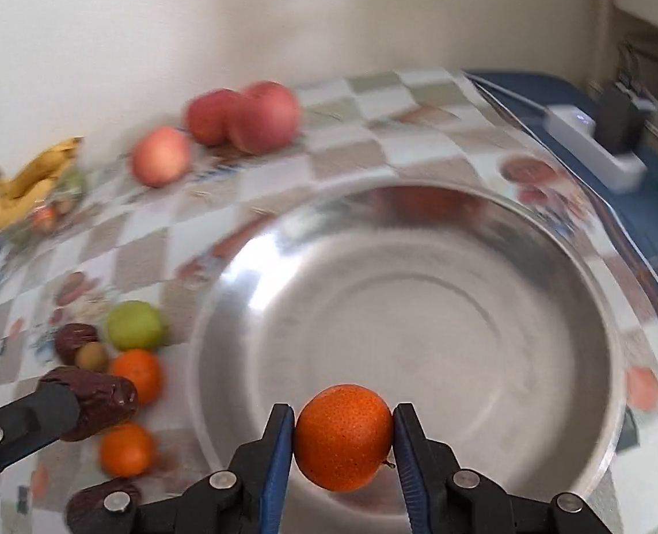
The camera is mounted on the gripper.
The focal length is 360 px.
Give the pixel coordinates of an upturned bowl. I can't answer that: there isn't an upturned bowl in the photo.
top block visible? Nope.
By how much does the camera's distance to pixel column 368, row 92 exceed its distance to the small orange mandarin at column 344, row 437, in inches? Round it. 12 inches.
Is pixel column 157, row 129 less than 30 inches out from the lens? Yep.
Where in the image do you see a power strip, and how far from the camera (in inches)? column 594, row 144, 10 inches
depth of pixel column 527, row 56
Answer in inches. Round it. 16 inches.
Give a pixel on the bowl, and its distance along the optical axis in inches. column 428, row 319, 8 inches
